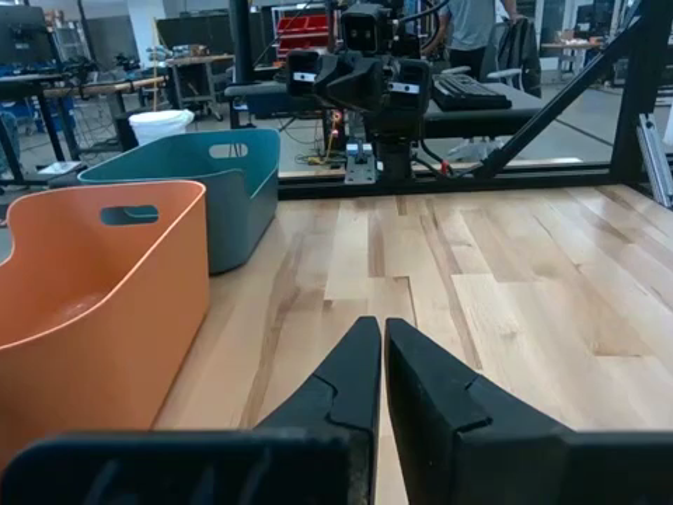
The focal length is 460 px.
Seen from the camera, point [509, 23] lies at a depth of 3.447 metres.
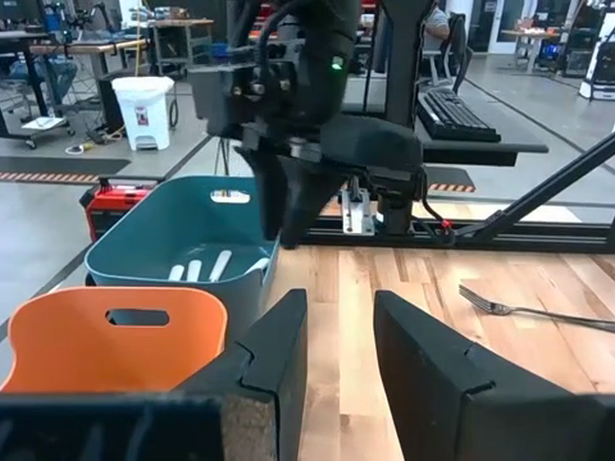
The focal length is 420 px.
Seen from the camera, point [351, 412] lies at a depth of 0.399 metres.
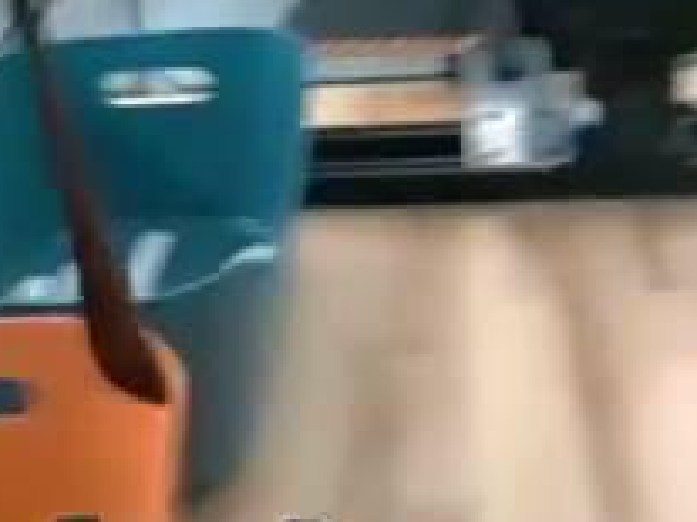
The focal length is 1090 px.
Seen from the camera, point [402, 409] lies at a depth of 0.517 metres.
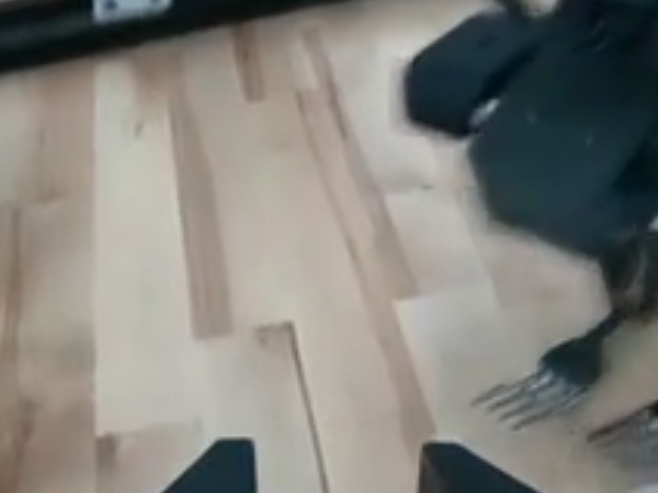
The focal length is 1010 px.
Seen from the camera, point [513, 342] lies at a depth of 0.414 metres.
